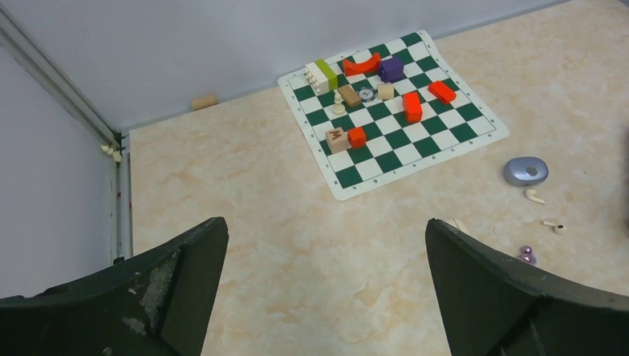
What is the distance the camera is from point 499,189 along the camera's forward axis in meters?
0.543

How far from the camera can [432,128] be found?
2.039 feet

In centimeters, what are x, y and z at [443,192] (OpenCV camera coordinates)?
(20.7, 2.4, 55.1)

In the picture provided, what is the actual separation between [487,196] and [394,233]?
16.3cm

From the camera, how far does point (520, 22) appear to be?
75.9 cm

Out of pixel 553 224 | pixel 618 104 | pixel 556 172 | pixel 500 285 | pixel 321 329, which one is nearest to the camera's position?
pixel 500 285

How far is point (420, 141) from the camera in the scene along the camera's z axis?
23.94 inches

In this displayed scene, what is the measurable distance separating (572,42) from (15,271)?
1017 mm

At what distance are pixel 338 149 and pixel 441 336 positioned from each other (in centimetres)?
32.9

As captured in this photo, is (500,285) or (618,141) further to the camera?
(618,141)

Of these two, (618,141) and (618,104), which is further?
(618,104)

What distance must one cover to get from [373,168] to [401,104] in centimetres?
15.8

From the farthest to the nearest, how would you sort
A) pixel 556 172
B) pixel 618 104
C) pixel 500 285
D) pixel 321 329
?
pixel 618 104, pixel 556 172, pixel 321 329, pixel 500 285

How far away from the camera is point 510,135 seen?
59.6cm

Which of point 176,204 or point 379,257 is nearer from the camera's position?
point 379,257

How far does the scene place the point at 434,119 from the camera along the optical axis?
63.2 cm

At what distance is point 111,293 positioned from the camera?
7.1cm

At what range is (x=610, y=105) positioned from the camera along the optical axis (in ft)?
1.997

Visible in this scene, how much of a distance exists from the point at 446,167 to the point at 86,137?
2.170 ft

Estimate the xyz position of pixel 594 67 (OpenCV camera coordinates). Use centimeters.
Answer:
(55.1, -21.7, 66.3)

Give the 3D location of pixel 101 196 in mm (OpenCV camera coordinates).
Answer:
(-392, 33, 643)

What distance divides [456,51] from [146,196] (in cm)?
67.8

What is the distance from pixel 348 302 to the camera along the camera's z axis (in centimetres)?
47.6
